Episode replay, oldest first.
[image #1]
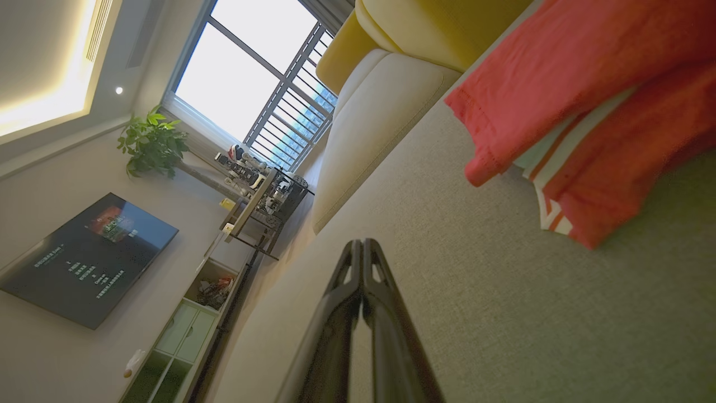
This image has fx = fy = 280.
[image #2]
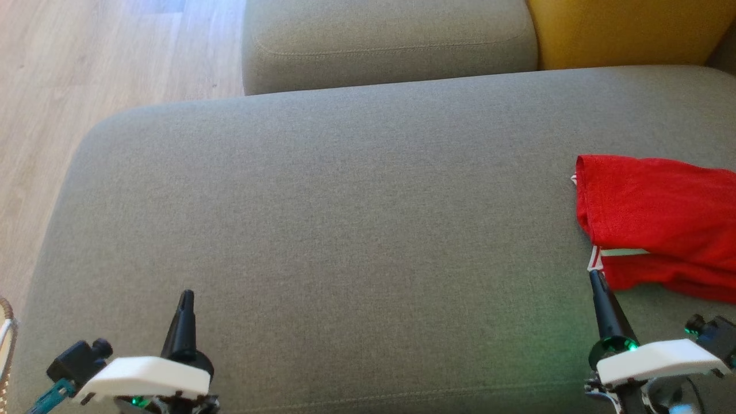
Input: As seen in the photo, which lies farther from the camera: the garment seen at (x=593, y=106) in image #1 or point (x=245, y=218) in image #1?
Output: point (x=245, y=218) in image #1
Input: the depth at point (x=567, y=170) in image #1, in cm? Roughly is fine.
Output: 14
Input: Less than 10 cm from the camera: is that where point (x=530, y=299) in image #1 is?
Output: no
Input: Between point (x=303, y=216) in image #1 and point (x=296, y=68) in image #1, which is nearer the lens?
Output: point (x=303, y=216) in image #1
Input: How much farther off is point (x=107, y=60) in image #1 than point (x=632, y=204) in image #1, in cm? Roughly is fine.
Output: 254
